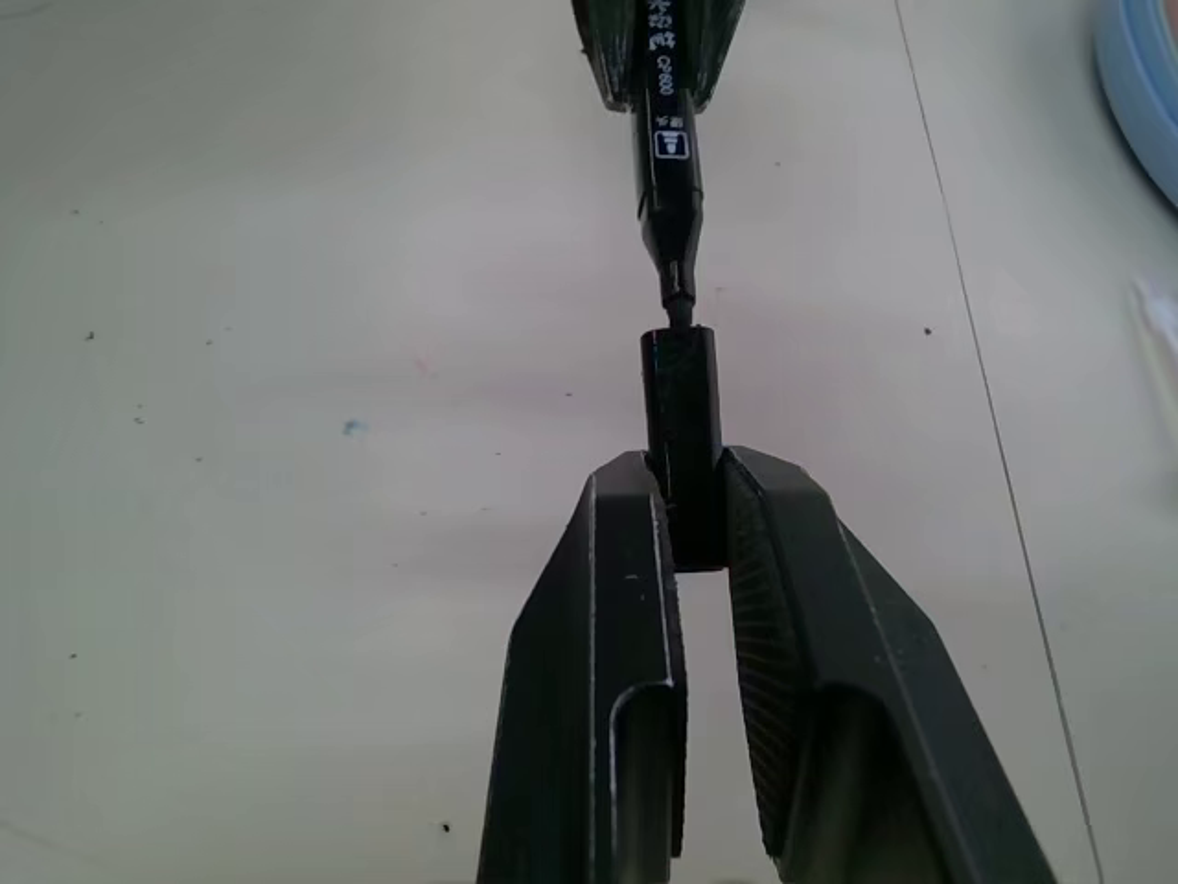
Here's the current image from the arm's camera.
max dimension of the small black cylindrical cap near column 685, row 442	3cm
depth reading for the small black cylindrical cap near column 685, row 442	10cm
